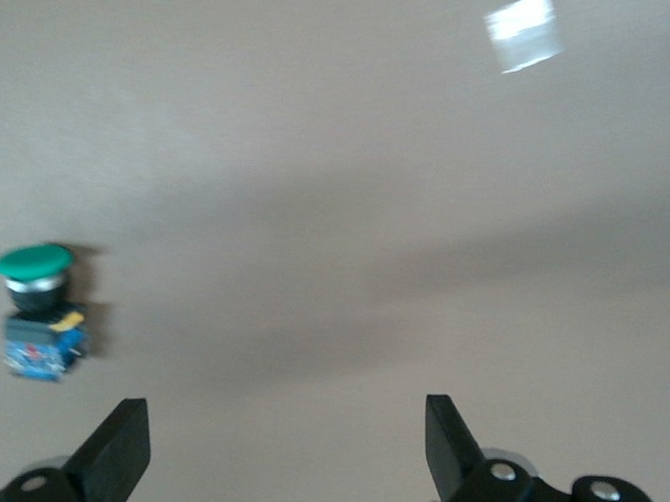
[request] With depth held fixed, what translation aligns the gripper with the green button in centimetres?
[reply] left by 15.3 cm / up by 3.4 cm
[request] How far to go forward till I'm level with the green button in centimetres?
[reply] around 11.1 cm
